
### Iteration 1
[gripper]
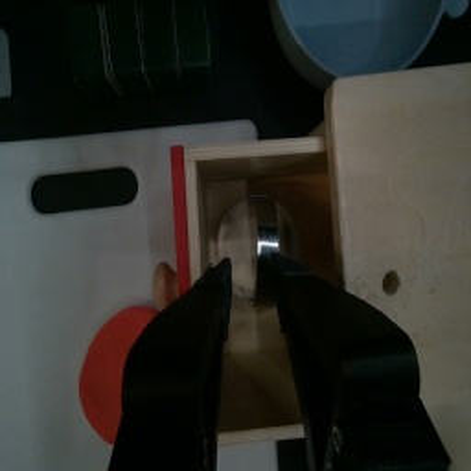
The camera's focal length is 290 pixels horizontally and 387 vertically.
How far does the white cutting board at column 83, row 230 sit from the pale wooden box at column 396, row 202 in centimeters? about 20.7 cm
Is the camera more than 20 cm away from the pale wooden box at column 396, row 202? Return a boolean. false

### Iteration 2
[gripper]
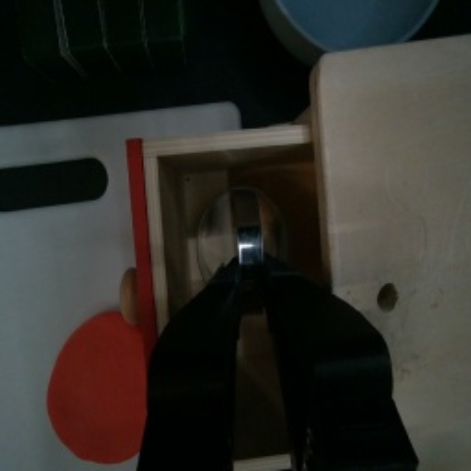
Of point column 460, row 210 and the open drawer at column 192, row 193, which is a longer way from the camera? the open drawer at column 192, row 193
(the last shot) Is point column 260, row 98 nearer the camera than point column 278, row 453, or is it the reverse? point column 278, row 453
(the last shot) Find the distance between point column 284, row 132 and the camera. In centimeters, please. about 11.6 cm
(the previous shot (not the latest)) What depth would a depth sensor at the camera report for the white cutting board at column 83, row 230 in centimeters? about 21.7 cm
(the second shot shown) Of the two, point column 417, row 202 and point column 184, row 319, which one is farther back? point column 417, row 202
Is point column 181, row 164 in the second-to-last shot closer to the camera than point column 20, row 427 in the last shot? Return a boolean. true
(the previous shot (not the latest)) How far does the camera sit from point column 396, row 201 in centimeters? about 13.0 cm
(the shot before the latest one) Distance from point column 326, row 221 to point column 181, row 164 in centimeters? about 13.5 cm
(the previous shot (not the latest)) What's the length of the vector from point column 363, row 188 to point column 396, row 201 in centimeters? about 1.6 cm
